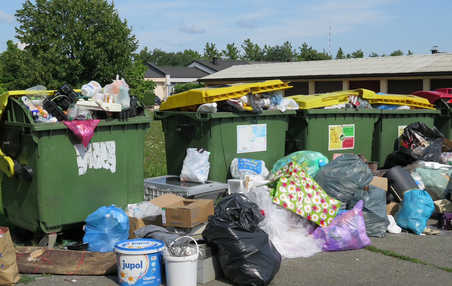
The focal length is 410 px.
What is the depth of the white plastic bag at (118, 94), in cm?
428.5
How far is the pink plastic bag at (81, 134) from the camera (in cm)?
399.4
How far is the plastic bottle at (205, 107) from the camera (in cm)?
500.8
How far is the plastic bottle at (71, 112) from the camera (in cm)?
407.8
